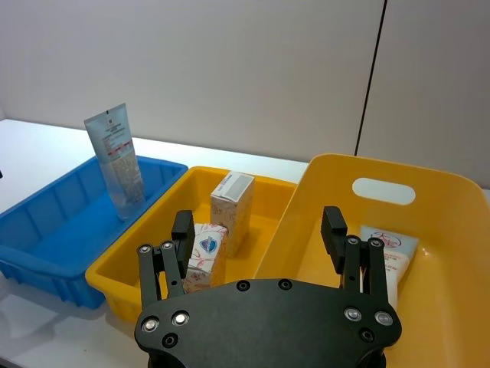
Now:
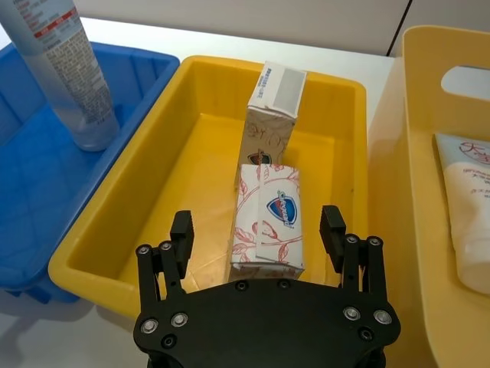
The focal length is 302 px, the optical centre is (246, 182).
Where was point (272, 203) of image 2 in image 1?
[202, 241]
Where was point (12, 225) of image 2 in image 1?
[69, 260]
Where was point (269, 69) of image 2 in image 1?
[231, 175]
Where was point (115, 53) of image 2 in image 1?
[151, 162]
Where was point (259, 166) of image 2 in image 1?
[203, 224]
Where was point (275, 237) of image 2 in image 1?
[198, 256]
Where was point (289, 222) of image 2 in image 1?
[210, 251]
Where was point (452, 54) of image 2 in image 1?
[355, 169]
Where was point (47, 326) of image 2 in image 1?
[74, 319]
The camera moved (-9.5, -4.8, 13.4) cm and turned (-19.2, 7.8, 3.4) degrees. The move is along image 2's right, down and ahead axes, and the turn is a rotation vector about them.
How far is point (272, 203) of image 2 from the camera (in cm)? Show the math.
Same point in image 1: (202, 241)
Lens distortion: small
With the camera's turn undone = (202, 241) rotated by (19.2, -7.8, -3.4) degrees = (160, 143)
Disparity in x = 160 − 272 = -112 px
Pixels from centre = 160 − 246 = -86 px
Depth = (focal length × move right − pixels from centre × move ahead) ÷ disparity = (302 × (-9.5) − (-86) × 13.4) ÷ (-112) = (-2869 − (-1152.4)) ÷ (-112) = -1716.6 ÷ (-112) = 15.3 cm
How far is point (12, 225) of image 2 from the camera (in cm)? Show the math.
Same point in image 1: (69, 260)
Lens distortion: small
With the camera's turn undone = (69, 260) rotated by (19.2, -7.8, -3.4) degrees = (19, 172)
Disparity in y = 172 − 225 = -53 px
Pixels from centre = 172 − 182 = -10 px
Depth = (focal length × move down − pixels from centre × move ahead) ÷ disparity = (302 × (-4.8) − (-10) × 13.4) ÷ (-53) = (-1449.6 − (-134)) ÷ (-53) = -1315.6 ÷ (-53) = 24.8 cm
